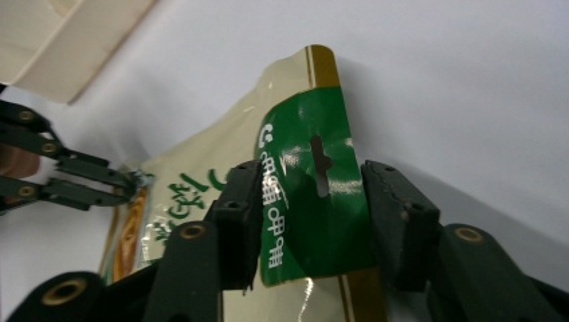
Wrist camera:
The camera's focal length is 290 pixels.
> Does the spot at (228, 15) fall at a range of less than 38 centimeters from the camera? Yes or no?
yes
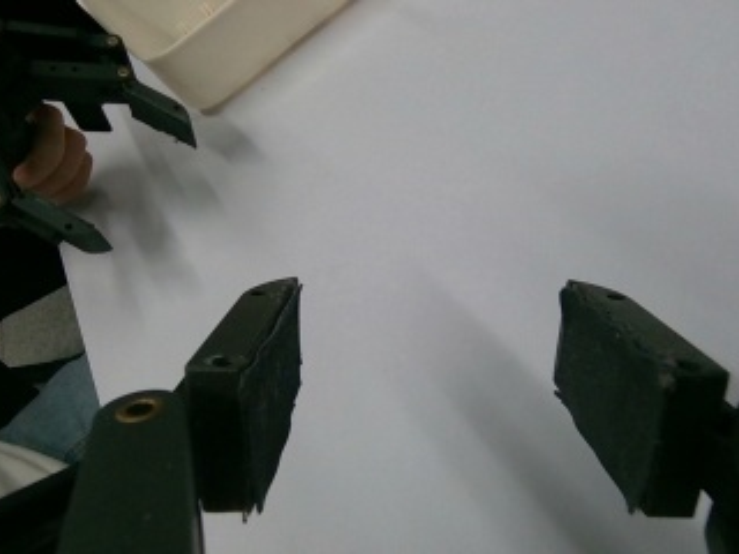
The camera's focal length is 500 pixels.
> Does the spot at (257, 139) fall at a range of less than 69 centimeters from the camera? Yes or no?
yes
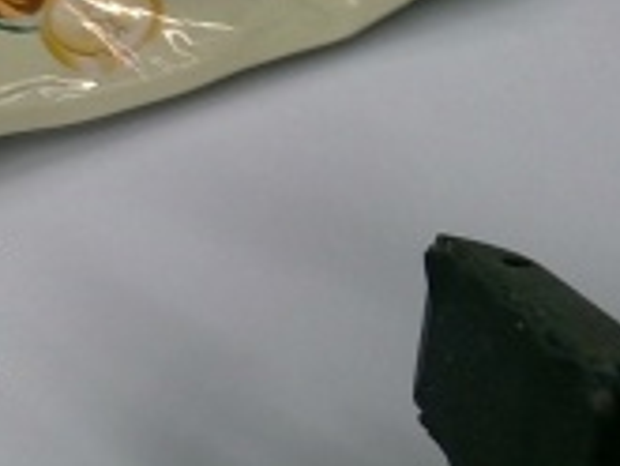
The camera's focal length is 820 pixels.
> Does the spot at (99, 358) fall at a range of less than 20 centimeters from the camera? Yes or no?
yes
